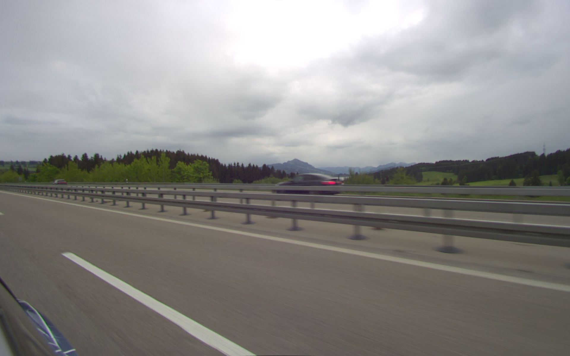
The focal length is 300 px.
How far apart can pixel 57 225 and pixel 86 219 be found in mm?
1247

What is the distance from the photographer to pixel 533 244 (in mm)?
5839

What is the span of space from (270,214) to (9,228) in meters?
8.43

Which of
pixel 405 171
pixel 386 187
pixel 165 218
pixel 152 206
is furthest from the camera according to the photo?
pixel 405 171

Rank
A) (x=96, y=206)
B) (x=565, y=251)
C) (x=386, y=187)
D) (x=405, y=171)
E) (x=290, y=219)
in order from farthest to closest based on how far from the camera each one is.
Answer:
(x=405, y=171) > (x=96, y=206) > (x=290, y=219) > (x=386, y=187) > (x=565, y=251)

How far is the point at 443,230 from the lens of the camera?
575cm

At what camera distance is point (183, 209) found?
12.5 meters

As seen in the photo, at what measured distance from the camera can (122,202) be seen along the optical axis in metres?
19.1

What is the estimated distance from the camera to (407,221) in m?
6.22

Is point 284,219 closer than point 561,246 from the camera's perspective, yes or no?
No

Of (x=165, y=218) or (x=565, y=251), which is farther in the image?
(x=165, y=218)

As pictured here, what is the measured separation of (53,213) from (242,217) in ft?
31.8

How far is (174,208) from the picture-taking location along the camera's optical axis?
48.3 feet

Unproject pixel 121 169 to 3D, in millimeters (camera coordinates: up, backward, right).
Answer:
(1728, -67724, -36372)

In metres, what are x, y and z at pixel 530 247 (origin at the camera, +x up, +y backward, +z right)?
(-1.33, -5.77, 4.87)

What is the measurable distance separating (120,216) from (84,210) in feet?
14.4

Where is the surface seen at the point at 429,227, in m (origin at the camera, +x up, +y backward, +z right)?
(-0.97, -5.85, 2.94)

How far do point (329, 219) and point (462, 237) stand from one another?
9.77 ft

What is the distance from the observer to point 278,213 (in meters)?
8.54

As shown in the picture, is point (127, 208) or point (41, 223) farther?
point (127, 208)

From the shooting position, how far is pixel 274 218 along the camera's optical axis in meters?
10.3

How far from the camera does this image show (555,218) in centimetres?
853

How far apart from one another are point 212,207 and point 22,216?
9.01m
